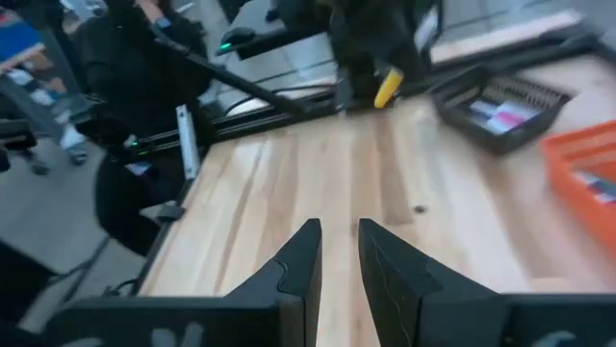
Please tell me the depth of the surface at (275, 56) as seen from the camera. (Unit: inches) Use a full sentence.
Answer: From the viewpoint of this photo, the surface at (275, 56) is 39.4 in away.
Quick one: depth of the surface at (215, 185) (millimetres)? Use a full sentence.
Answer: The z-distance from the camera to the surface at (215, 185) is 585 mm.
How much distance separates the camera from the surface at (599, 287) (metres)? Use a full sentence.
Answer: The camera sees the surface at (599, 287) at a depth of 0.277 m.
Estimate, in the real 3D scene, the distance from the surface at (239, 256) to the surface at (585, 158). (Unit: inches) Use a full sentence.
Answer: A string stretched from the surface at (239, 256) to the surface at (585, 158) would measure 17.4 in.
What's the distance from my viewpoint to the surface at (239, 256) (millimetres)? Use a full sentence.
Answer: The depth of the surface at (239, 256) is 441 mm.
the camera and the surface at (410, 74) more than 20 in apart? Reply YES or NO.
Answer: NO
